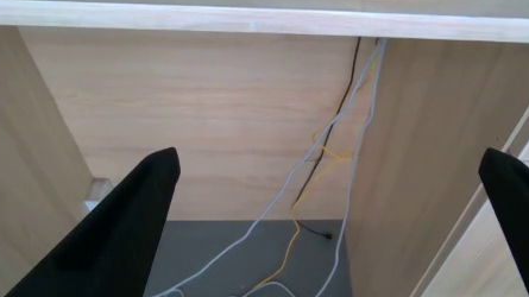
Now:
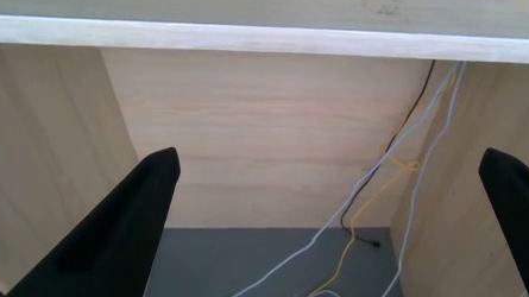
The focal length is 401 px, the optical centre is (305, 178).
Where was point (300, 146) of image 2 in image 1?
[238, 137]
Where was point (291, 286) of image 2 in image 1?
[239, 278]
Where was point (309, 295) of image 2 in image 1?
[255, 286]
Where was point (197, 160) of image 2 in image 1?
[140, 152]
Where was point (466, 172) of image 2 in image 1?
[388, 161]
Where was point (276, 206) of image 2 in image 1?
[225, 198]
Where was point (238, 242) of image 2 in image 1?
[190, 234]
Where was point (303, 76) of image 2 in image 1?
[230, 66]
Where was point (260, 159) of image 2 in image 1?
[202, 151]
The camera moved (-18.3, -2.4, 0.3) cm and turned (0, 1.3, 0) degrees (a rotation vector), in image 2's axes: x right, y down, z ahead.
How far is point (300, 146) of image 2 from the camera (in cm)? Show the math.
Same point in image 1: (238, 137)
Lens distortion: small
Corrected for the turn = (238, 137) rotated by (0, -1.3, 0) degrees = (229, 137)
Shift in x = 229 − 300 = -71 px
Pixels from centre = 229 − 305 = -76 px
Depth = (focal length × move right − pixels from centre × move ahead) / shift = (401 × (-18.3) − (-76) × 0.3) / (-71) = (-7338.3 − (-22.8)) / (-71) = -7315.5 / (-71) = 103.0 cm
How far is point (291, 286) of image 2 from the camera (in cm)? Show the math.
Same point in image 1: (239, 278)
Lens distortion: small
Corrected for the turn = (239, 278) rotated by (0, -1.3, 0) degrees = (230, 278)
Shift in x = 230 − 291 = -61 px
Pixels from centre = 230 − 305 = -75 px
Depth = (focal length × move right − pixels from centre × move ahead) / shift = (401 × (-18.3) − (-75) × 0.3) / (-61) = (-7338.3 − (-22.5)) / (-61) = -7315.8 / (-61) = 119.9 cm
